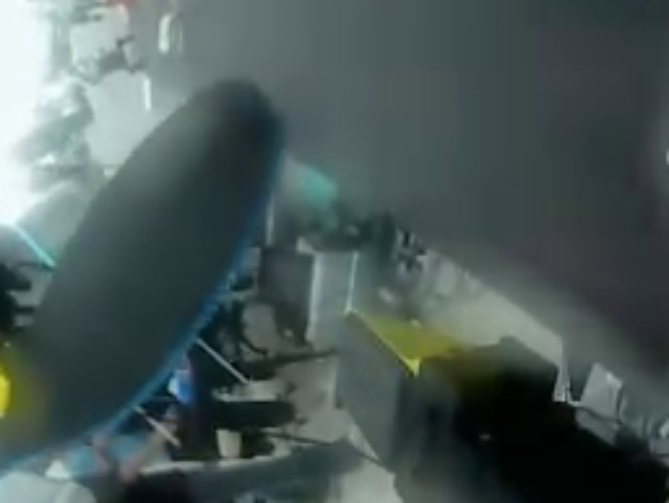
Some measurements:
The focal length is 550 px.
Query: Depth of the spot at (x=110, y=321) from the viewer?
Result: 0.17 m
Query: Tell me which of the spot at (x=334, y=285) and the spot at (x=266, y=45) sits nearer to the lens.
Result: The spot at (x=266, y=45)
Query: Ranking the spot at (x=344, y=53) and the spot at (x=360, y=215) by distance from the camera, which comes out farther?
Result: The spot at (x=360, y=215)
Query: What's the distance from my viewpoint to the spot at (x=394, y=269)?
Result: 2.09 m
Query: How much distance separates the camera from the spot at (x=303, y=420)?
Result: 3.08 m
